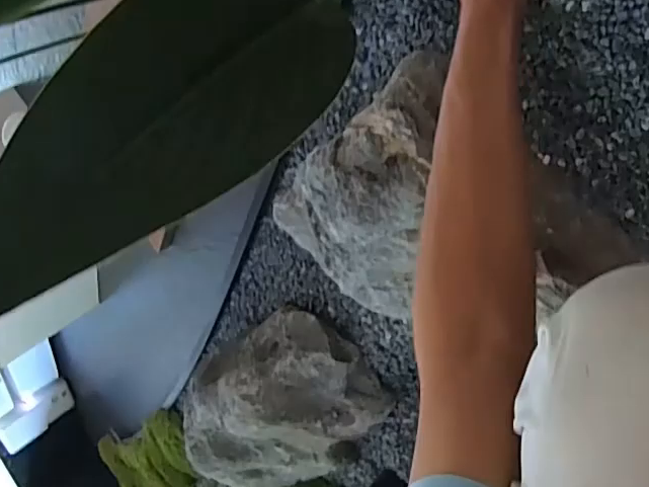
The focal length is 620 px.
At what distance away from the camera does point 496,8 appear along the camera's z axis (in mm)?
399

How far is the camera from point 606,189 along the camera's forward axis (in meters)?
0.471

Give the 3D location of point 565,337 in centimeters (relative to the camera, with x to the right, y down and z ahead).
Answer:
(8.6, 3.4, 21.1)

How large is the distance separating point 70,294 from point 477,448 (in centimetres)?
119.5

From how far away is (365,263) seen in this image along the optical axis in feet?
1.838

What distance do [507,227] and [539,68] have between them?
186mm

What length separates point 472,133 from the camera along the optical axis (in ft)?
1.265

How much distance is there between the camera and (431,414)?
323 mm

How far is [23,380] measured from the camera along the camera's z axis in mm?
1817

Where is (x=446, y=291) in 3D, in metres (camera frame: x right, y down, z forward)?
(0.069, 0.028, 0.349)

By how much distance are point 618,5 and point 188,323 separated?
91.2 centimetres

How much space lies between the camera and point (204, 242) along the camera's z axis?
1008 millimetres

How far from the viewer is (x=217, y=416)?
823 millimetres

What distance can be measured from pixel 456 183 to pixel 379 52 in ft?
0.828

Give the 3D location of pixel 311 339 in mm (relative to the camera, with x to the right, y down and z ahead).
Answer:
(-18, 111, 727)

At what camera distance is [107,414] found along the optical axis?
6.050ft
